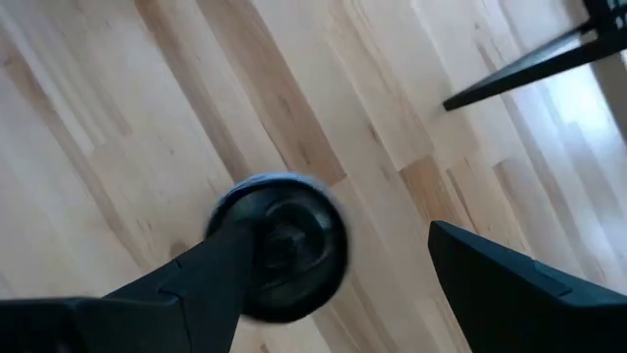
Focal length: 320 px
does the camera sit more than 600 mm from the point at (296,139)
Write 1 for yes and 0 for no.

0

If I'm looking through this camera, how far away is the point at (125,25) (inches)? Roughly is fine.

~10 in

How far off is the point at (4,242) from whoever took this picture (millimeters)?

~240 mm

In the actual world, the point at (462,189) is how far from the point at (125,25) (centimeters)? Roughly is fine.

~33 cm

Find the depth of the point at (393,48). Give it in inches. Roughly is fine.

~12 in

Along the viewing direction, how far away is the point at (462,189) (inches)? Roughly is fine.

~12 in

